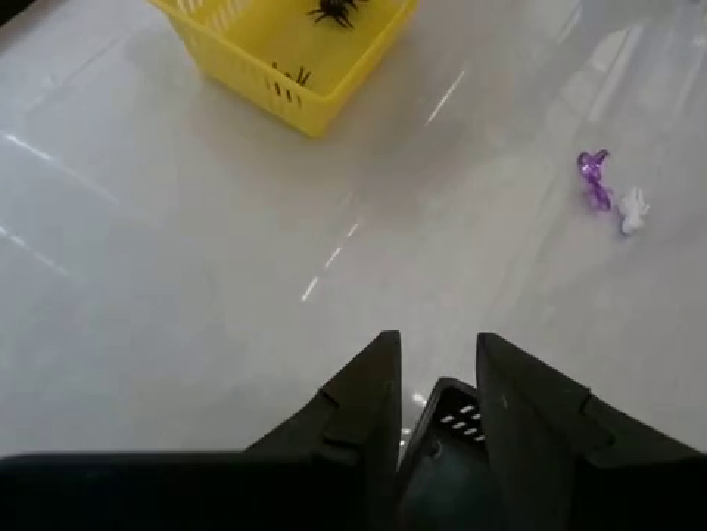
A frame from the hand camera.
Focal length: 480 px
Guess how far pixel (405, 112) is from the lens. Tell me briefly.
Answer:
The range from the camera to pixel (405, 112) is 322 mm.
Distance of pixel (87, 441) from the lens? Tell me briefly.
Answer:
Pixel (87, 441) appears at a camera distance of 235 mm.
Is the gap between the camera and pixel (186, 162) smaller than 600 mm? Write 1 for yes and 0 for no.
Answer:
1
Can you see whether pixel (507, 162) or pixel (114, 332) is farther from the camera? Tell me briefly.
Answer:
Depth comparison of pixel (507, 162) and pixel (114, 332): the farther is pixel (507, 162).
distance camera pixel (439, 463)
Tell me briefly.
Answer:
The distance between the lens and pixel (439, 463) is 247 mm.
